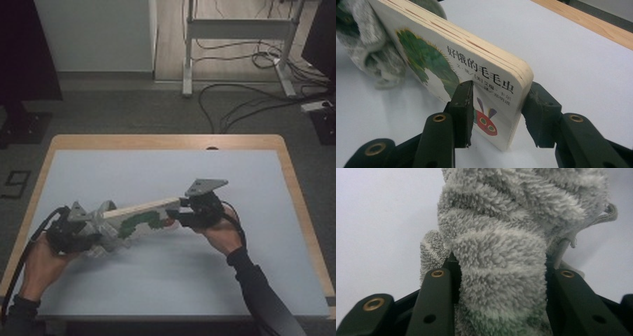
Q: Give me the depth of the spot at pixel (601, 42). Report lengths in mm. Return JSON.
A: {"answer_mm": 279}
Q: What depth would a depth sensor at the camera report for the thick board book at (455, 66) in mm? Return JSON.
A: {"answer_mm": 96}
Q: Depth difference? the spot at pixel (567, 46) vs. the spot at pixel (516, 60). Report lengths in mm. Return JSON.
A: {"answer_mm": 202}
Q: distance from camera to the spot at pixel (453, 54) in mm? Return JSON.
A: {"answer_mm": 88}
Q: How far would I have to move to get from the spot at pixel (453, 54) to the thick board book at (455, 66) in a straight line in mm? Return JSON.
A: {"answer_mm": 10}
